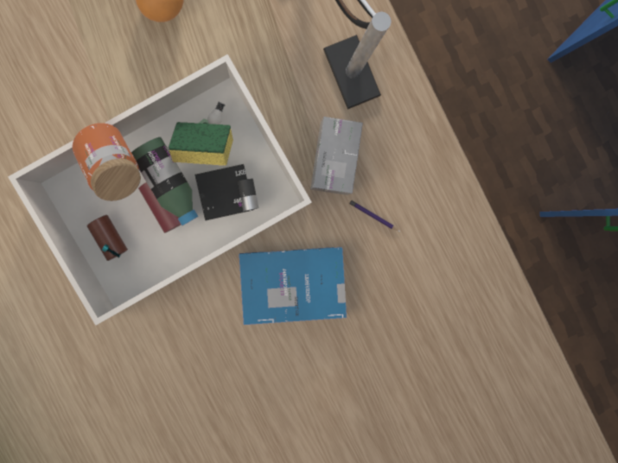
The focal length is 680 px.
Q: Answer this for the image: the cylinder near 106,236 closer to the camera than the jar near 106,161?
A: Nope.
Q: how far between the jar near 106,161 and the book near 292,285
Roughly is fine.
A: About 368 millimeters.
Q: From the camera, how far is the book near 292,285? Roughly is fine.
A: About 1142 millimeters.
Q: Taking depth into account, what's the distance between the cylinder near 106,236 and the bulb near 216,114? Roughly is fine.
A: About 269 millimeters.
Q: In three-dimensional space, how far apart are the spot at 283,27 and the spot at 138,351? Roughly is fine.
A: About 606 millimeters.
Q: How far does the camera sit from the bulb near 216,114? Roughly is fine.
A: About 1123 millimeters.
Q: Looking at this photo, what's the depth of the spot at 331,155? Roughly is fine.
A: About 1103 millimeters.
